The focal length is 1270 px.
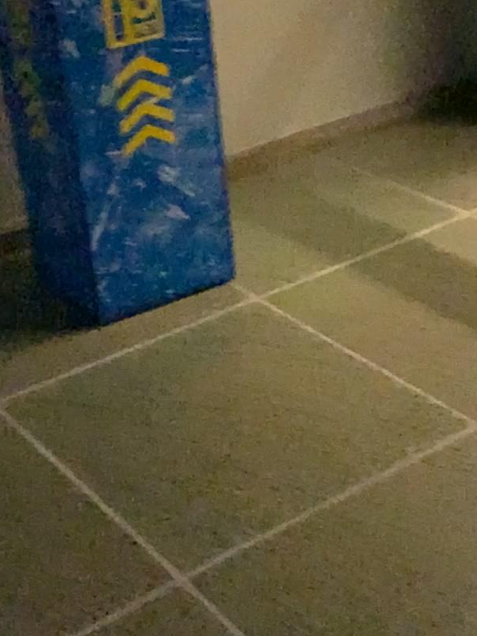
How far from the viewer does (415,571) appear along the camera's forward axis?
2.04 meters

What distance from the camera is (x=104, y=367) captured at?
2.70 meters

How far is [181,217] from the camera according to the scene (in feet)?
9.49

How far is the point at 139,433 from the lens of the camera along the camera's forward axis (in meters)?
2.47

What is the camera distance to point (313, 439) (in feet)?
7.85

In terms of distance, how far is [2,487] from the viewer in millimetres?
2349

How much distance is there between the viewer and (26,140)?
2872mm

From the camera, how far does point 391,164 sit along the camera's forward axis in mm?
3603
